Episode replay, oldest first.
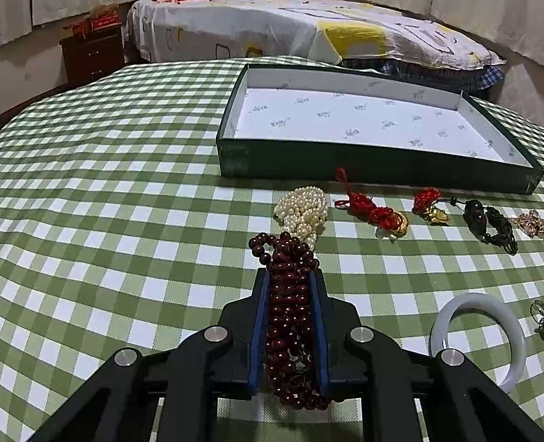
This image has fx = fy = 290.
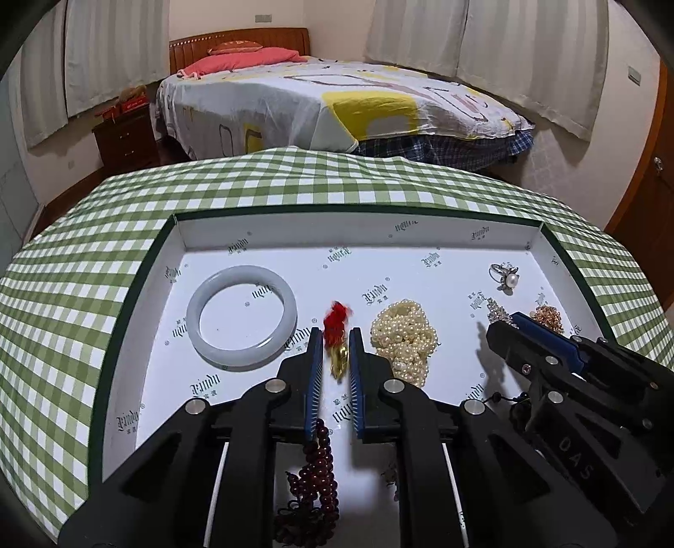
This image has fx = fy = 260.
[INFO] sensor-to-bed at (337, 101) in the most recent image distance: 33.0 cm.
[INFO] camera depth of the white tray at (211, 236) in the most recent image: 17.9 cm.
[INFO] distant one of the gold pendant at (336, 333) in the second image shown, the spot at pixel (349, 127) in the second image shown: The spot at pixel (349, 127) in the second image shown.
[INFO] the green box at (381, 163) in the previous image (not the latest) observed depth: 21.4 cm.
